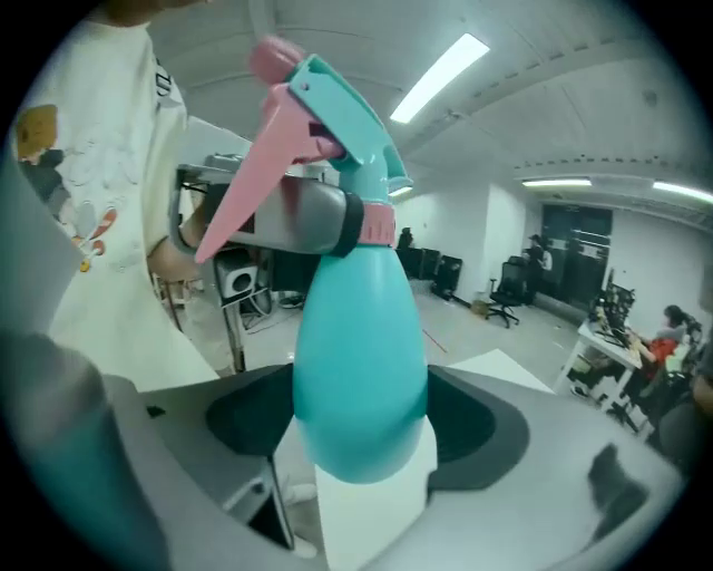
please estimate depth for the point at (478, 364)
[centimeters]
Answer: approx. 55.7 cm
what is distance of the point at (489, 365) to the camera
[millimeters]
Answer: approx. 543 mm
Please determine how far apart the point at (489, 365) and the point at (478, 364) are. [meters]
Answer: approx. 0.051 m
